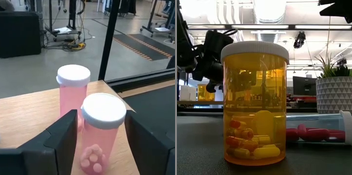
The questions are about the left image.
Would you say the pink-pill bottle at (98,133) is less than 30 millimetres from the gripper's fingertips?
yes
